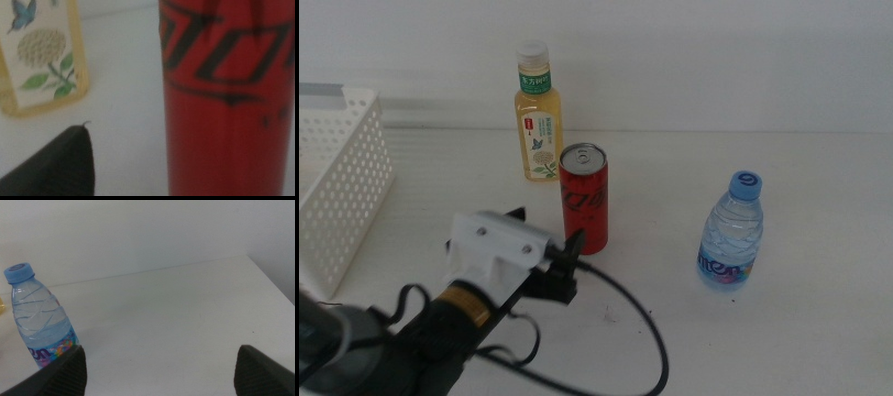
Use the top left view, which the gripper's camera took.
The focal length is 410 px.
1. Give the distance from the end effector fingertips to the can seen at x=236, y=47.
43 mm
